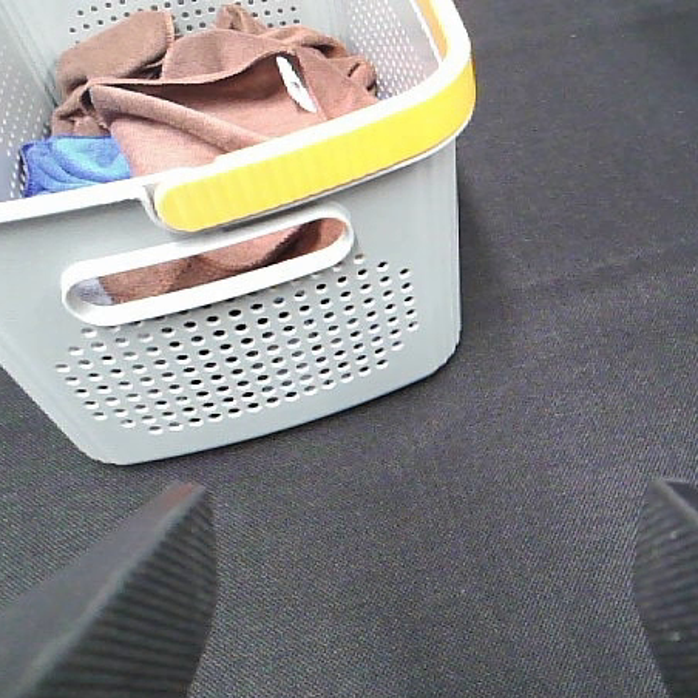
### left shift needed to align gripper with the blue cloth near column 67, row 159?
yes

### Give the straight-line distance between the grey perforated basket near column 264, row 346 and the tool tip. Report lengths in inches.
around 10.4 in

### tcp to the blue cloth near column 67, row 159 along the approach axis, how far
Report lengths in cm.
around 39.2 cm

